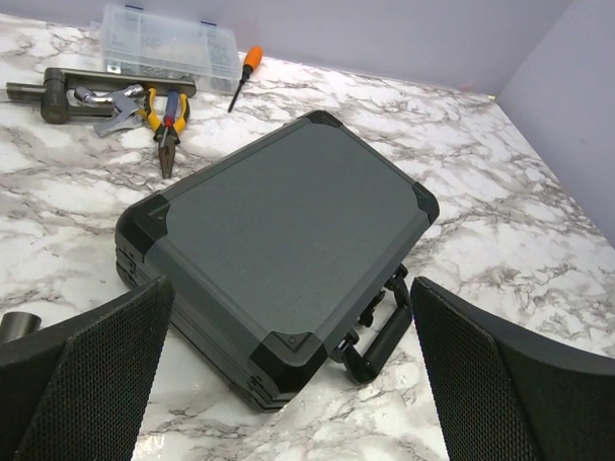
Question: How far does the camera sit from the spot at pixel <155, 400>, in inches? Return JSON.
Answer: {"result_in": 13.6}

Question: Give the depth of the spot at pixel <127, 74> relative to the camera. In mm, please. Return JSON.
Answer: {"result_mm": 564}

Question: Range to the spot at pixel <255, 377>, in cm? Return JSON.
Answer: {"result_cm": 31.6}

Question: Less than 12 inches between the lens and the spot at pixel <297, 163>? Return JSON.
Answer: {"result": false}

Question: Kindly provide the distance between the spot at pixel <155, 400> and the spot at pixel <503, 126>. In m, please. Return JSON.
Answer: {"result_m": 0.931}

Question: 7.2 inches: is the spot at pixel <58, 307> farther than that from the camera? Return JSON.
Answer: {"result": true}

